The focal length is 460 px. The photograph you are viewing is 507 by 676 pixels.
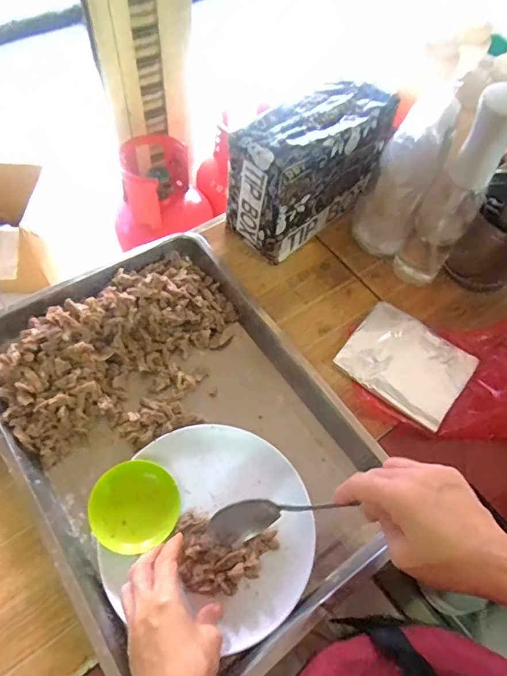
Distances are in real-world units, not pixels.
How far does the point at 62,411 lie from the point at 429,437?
0.44 metres

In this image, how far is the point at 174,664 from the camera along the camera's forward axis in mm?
346

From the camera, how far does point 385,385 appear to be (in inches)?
23.30

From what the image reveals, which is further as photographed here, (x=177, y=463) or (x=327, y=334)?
(x=327, y=334)

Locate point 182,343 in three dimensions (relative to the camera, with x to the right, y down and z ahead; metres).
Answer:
(-0.091, 0.007, 0.592)

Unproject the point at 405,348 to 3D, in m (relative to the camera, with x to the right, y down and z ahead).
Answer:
(0.207, 0.014, 0.625)

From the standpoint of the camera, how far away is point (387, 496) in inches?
13.52

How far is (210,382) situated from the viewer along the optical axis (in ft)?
1.92

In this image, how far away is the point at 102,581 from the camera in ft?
1.49

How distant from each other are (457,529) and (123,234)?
1.18 metres

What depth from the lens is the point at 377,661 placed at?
365mm

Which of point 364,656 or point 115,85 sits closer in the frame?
point 364,656

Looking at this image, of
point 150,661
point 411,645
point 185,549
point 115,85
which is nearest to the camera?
point 150,661

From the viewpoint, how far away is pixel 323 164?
58.2 cm

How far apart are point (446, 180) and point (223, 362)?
1.173 feet

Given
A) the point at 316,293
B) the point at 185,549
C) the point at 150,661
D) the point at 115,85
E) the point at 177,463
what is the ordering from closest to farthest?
the point at 150,661 < the point at 185,549 < the point at 177,463 < the point at 316,293 < the point at 115,85

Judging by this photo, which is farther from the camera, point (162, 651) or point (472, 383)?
point (472, 383)

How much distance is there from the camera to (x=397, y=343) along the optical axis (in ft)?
2.05

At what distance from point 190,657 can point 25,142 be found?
1836 millimetres

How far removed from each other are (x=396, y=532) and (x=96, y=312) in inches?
15.87

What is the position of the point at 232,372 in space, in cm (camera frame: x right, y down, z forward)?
(-2.7, 4.5, 59.8)

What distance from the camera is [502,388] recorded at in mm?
592

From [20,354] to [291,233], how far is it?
384mm
